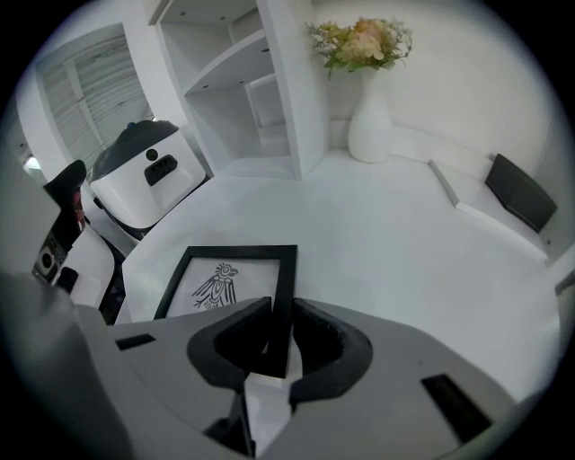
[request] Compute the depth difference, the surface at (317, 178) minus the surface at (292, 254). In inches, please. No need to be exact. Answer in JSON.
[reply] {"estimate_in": 5}
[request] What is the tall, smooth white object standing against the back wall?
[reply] A vase.
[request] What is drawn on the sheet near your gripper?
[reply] It has a black line drawing of a bird on a pale background.
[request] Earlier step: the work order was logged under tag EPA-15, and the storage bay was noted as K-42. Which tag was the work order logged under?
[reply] EPA-15
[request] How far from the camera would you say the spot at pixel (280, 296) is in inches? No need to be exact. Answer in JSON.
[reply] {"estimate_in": 5}
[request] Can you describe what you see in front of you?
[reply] Your gripper is over a white tabletop with a black-framed bird picture, a white vase of flowers and white shelves at the back, and another robot-like machine off to the left.
